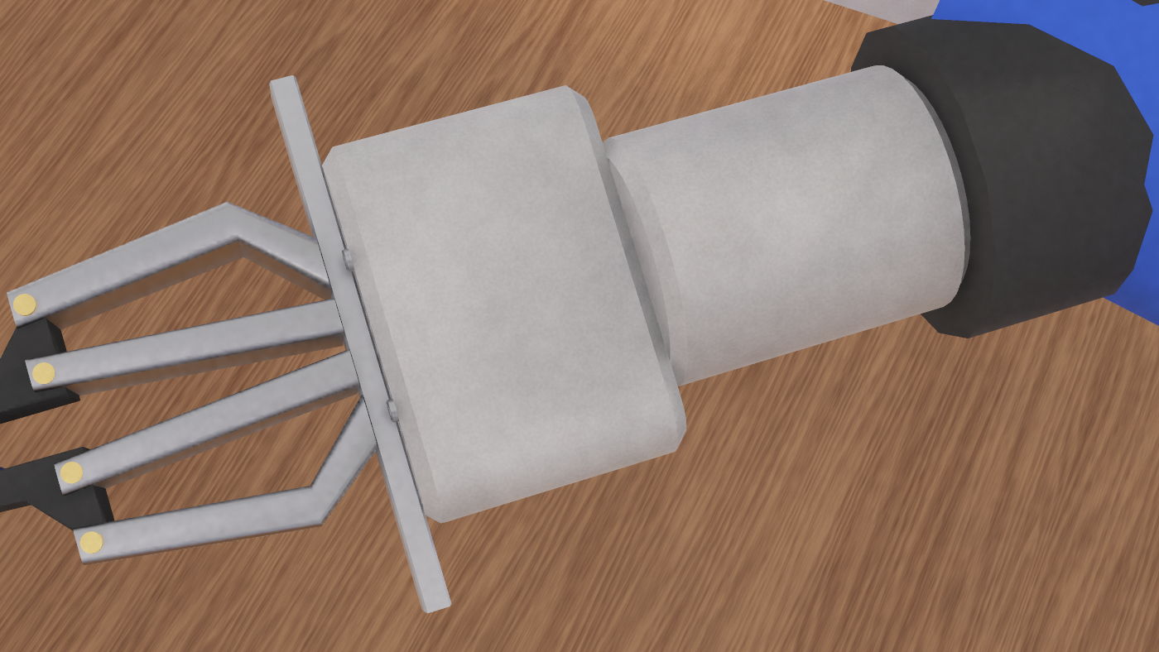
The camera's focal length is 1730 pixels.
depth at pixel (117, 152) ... 1.451m
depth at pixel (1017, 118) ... 0.372m
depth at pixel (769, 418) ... 1.296m
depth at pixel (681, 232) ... 0.366m
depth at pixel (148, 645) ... 1.209m
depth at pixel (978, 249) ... 0.382m
